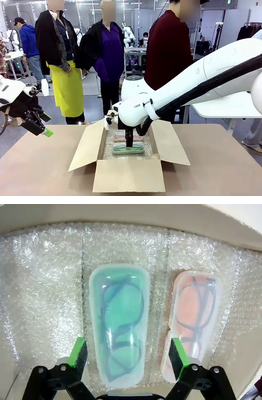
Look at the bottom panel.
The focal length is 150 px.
Prompt: Compute the depth of the mint-green case at column 119, row 322 in camera coordinates.
A. 0.061 metres
B. 0.163 metres
C. 0.100 metres
Response: B

Prompt: Depth of the bubble wrap at column 45, row 297 from the viewer?
A. 0.156 metres
B. 1.122 metres
C. 0.581 metres
D. 0.301 metres
Response: A

Prompt: Give me the width of the mint-green case at column 119, row 322, please.
A. 0.014 metres
B. 0.031 metres
C. 0.067 metres
D. 0.006 metres
Response: C

